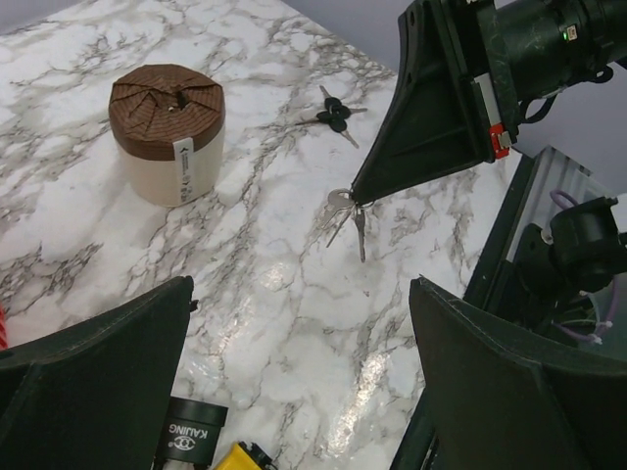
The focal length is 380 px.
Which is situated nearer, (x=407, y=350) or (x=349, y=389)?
(x=349, y=389)

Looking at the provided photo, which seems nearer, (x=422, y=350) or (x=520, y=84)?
(x=422, y=350)

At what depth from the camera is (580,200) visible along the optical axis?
645 millimetres

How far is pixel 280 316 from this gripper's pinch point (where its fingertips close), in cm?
28.1

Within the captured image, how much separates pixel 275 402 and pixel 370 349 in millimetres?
120

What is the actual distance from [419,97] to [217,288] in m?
0.289

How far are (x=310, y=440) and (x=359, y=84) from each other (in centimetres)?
54.4

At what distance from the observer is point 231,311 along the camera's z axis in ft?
1.342

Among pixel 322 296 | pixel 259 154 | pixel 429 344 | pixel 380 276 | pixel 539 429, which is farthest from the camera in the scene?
pixel 259 154

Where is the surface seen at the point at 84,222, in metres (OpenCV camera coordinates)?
(-0.252, -0.018, 0.415)

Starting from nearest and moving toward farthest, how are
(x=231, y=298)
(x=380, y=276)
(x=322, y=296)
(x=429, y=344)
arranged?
1. (x=429, y=344)
2. (x=231, y=298)
3. (x=322, y=296)
4. (x=380, y=276)

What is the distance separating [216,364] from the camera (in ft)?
1.244

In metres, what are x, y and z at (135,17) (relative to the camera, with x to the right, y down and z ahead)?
(-0.283, -0.349, 0.594)

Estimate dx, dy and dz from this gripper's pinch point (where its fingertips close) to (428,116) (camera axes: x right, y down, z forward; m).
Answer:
(0.075, -0.094, 0.084)

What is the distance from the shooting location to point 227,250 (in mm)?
442

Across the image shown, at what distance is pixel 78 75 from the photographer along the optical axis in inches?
20.10

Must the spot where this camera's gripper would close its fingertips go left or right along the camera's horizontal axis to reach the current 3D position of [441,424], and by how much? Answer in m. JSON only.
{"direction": "right", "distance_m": 0.043}

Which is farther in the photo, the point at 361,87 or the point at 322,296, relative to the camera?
the point at 361,87

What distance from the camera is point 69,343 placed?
85 mm

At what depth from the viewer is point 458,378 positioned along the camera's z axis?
99 millimetres

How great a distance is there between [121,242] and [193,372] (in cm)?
16.3

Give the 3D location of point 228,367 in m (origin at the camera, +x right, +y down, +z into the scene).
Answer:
(-0.087, 0.128, 0.381)

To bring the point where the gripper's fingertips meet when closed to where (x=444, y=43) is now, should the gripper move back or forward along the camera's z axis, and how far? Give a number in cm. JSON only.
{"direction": "forward", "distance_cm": 6.0}

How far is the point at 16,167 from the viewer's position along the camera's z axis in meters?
0.425

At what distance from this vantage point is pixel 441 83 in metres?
0.225

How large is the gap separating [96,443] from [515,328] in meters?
0.103

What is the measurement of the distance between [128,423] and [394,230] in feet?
1.474
